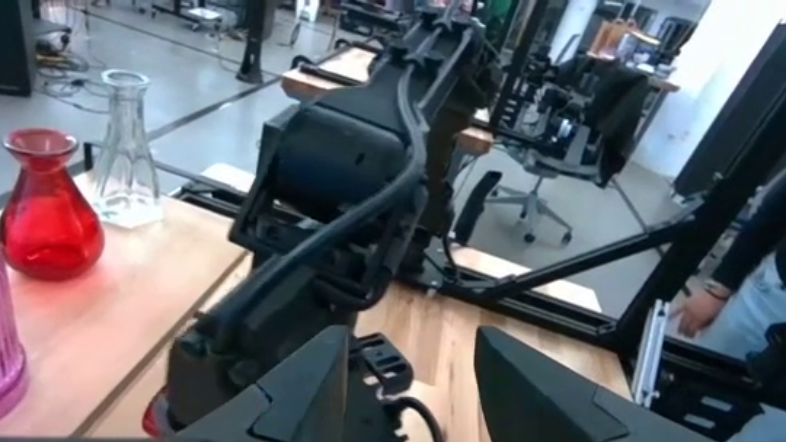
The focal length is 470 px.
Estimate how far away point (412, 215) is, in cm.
22.7
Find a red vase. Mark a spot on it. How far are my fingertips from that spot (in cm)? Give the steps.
Where the fingertips would meet: at (419, 348), depth ≈ 11.0 cm
Red vase: at (50, 233), depth ≈ 34.0 cm
Ahead = object depth - fingertip depth = 34.0 - 11.0 = 23.0 cm
Right of the fingertips ≈ -24.7 cm
Down from the fingertips ≈ -4.3 cm
Total distance = √(ahead² + right² + down²) = √(23.0² + (-24.7)² + (-4.3)²) = 34.0 cm
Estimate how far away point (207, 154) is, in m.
2.91
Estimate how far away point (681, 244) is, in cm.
64.4
